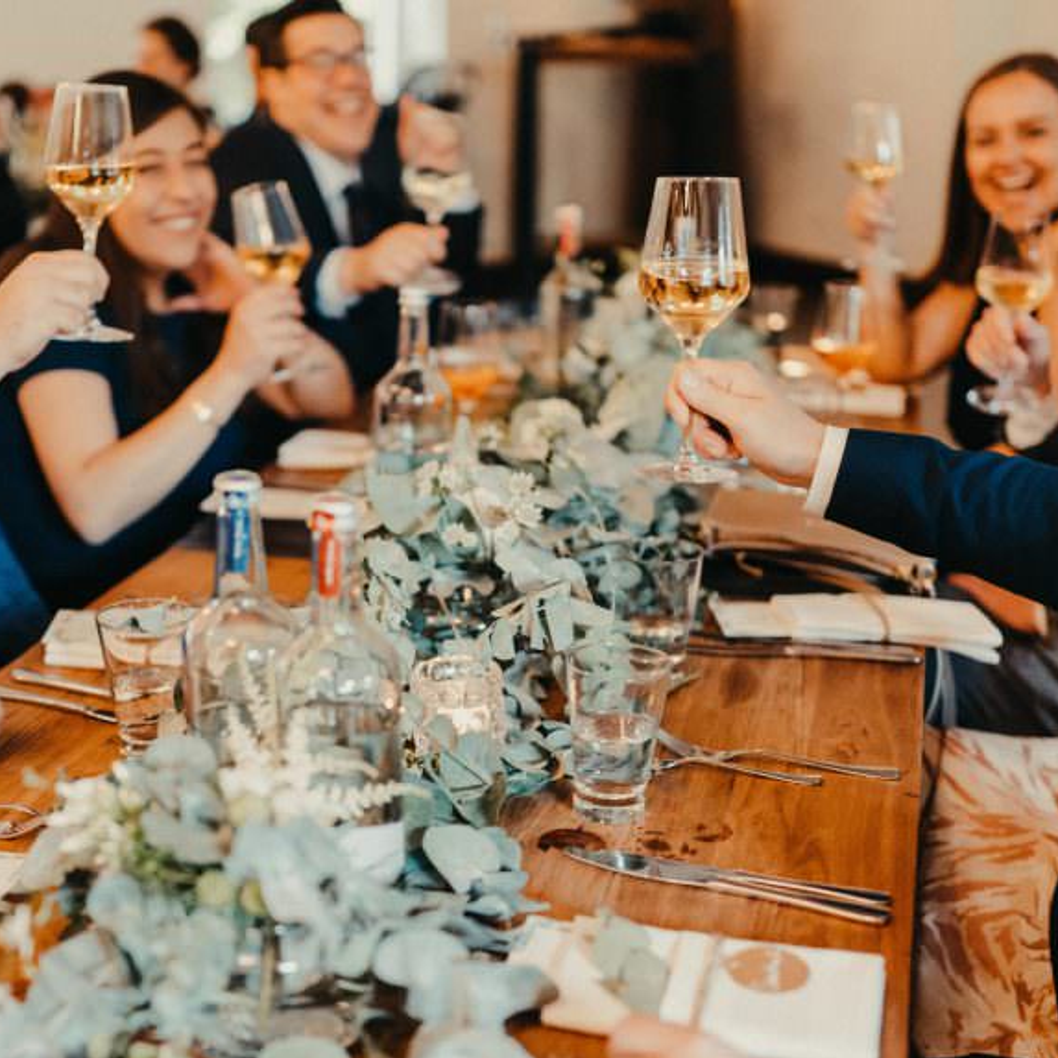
(1) Say how far the folded napkin located at column 728, row 994 is from the silver knife located at column 743, row 883.
Solution: 0.12 meters
(2) Next, the distance between the spot at column 67, row 143 and the floral patterned cushion located at column 997, row 889.
Solution: 0.94 meters
(3) Depth-wise, the floral patterned cushion or the folded napkin located at column 728, row 994: which comes first?
Solution: The folded napkin
(4) Which one is less deep in the scene, the spot at column 67, row 143 or the spot at column 102, row 1045?
Solution: The spot at column 102, row 1045
